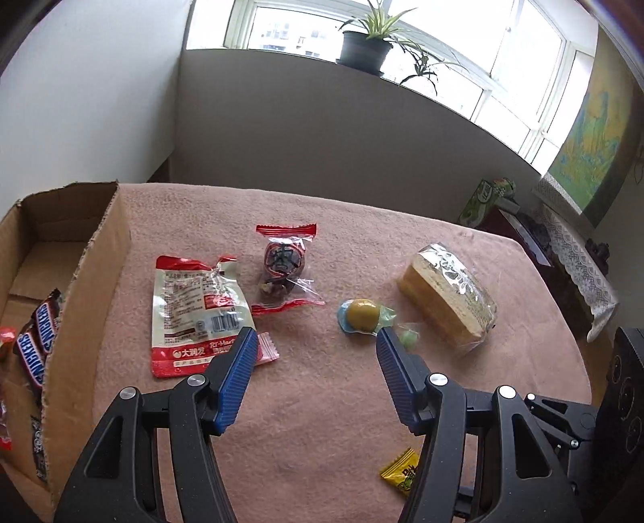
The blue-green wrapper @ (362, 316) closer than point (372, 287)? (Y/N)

Y

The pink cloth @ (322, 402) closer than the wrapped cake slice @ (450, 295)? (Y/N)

Y

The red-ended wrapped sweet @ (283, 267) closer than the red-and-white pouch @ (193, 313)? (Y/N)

N

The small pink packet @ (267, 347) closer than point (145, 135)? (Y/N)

Y

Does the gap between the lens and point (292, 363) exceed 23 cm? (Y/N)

N

